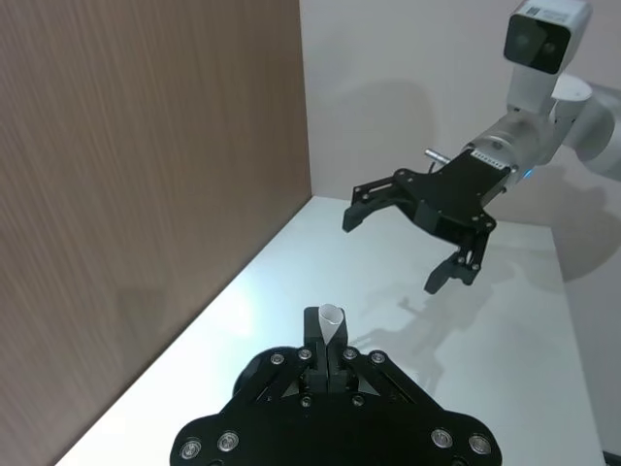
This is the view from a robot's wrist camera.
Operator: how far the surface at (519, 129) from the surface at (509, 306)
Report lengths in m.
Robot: 0.345 m
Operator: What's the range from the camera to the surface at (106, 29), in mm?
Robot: 358 mm
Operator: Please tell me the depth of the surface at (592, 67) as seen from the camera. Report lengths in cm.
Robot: 59.9 cm
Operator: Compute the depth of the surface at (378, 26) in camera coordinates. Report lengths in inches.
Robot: 26.7 in
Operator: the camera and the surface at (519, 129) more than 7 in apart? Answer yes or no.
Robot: yes
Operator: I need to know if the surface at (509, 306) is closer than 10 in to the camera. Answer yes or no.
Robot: no
